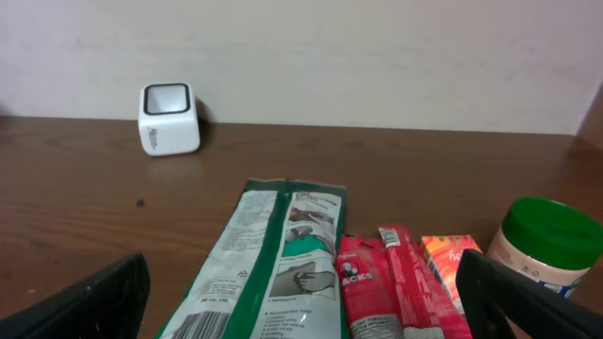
the red snack packet at [361, 262] left-right relation to gripper	right
TCP to the small orange box at [443, 248] along tool axis	16.9 cm
lateral correction for the green-lidded jar at [547, 243]	right
